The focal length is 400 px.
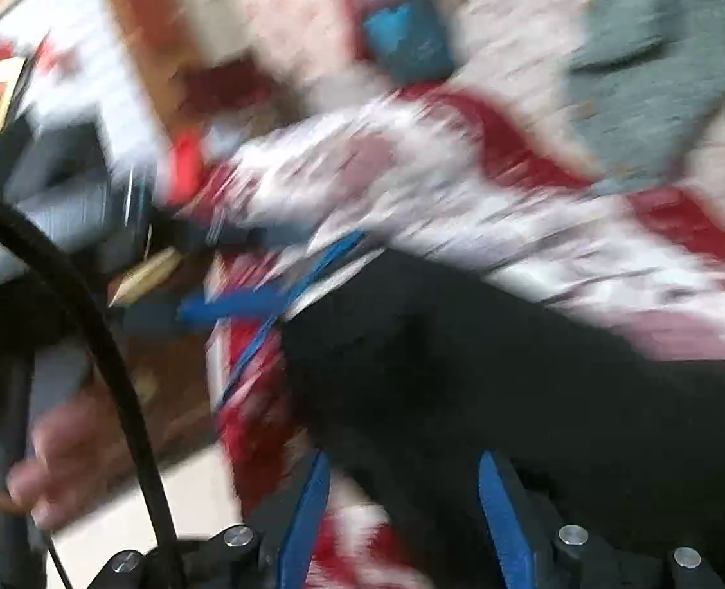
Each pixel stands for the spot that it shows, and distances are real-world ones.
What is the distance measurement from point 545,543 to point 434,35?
1.14 meters

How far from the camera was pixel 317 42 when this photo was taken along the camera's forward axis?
4.205ft

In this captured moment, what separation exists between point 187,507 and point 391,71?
4.118 ft

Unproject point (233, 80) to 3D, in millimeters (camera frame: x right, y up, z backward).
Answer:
(-485, 811, -1271)

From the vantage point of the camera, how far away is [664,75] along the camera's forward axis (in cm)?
31.0

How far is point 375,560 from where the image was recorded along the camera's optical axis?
0.13 metres

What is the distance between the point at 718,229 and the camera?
0.867 feet

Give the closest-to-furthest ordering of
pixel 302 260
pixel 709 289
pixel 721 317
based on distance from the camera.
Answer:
pixel 721 317 < pixel 709 289 < pixel 302 260

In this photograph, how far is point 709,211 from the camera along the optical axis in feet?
0.91

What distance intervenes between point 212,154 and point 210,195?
952 millimetres

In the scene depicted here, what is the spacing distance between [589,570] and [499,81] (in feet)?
2.56

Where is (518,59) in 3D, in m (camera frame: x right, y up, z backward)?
(0.263, 0.438, -0.587)

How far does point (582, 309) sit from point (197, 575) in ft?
0.73

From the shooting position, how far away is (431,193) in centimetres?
52.4

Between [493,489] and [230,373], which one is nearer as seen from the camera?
[493,489]

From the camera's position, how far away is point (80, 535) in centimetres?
78.2

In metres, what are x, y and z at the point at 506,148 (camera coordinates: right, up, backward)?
(0.205, 0.224, -0.536)

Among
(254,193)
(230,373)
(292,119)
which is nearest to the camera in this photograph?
(230,373)

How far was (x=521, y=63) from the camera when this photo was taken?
0.58m

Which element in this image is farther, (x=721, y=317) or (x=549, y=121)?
(x=549, y=121)

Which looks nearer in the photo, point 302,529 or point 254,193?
point 302,529

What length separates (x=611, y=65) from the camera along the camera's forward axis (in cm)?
38.5

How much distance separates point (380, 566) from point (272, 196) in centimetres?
46.0
